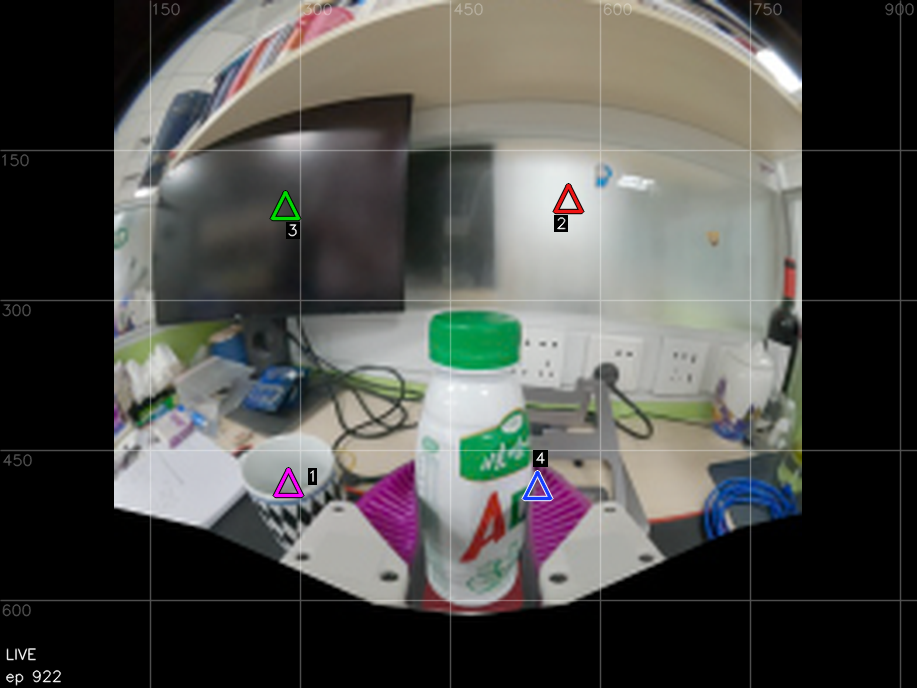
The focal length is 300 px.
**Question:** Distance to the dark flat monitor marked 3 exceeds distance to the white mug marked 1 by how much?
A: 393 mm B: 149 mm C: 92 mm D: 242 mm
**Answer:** B

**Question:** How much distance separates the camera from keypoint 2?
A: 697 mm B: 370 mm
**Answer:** B

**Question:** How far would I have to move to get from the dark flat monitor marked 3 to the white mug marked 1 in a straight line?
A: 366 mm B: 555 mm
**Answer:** A

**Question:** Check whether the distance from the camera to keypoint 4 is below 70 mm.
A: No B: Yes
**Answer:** A

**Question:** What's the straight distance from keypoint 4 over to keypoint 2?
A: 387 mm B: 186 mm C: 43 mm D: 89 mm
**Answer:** A

